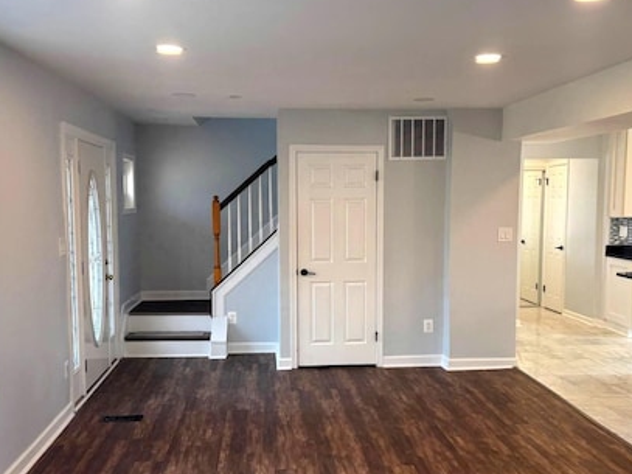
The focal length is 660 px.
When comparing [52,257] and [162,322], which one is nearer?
[52,257]

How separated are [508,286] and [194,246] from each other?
3787 millimetres

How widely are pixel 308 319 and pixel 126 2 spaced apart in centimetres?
389

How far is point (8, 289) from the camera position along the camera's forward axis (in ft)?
11.7

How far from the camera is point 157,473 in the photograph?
3.77 metres

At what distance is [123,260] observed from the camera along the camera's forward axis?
684 cm

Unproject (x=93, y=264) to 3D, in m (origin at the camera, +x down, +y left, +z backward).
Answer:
(0.24, 1.86, -5.58)

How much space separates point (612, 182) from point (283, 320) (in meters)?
4.24

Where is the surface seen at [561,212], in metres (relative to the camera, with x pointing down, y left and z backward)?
(-0.33, -3.30, -8.86)

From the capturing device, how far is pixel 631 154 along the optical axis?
739 centimetres

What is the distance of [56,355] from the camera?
14.4 feet

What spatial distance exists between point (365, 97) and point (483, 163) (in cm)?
140

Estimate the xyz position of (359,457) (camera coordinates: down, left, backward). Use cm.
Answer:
(136, -27, -400)

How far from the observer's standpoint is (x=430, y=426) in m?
4.55

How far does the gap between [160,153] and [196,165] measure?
1.43 feet

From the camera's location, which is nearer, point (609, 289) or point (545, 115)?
point (545, 115)

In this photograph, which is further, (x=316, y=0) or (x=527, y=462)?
(x=527, y=462)

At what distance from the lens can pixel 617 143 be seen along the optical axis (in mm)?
7507

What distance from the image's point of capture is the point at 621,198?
24.6 feet

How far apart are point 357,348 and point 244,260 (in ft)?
4.75

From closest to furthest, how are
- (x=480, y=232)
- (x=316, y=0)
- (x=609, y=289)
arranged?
(x=316, y=0) < (x=480, y=232) < (x=609, y=289)

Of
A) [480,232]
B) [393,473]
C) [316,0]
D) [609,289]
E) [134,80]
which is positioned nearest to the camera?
[316,0]

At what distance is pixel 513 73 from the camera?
13.8ft
